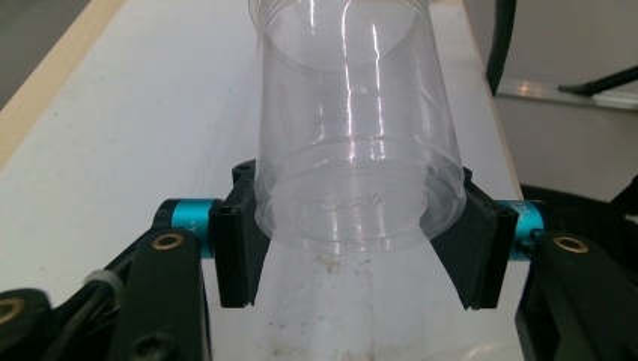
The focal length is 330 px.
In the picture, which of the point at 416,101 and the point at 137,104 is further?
the point at 137,104

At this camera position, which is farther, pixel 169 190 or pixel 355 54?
pixel 169 190

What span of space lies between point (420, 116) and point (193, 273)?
0.221 ft

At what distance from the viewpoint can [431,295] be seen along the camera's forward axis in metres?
0.26

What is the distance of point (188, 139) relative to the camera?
0.34 m

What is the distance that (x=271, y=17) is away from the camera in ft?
0.35

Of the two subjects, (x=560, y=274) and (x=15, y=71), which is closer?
(x=560, y=274)

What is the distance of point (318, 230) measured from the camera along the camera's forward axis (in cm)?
10.3

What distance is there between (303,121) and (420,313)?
0.22m

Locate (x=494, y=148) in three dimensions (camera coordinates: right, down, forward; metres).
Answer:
(0.184, -0.034, 0.342)

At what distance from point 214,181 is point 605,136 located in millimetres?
1435

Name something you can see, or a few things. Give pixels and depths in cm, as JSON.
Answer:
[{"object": "cup", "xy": [354, 136], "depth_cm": 8.4}]

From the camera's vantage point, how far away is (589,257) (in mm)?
65

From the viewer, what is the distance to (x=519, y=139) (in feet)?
3.82

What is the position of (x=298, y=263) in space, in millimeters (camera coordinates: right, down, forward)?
(-17, 70, 273)

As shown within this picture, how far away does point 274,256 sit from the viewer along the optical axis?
27.6 cm

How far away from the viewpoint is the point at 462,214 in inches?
3.58
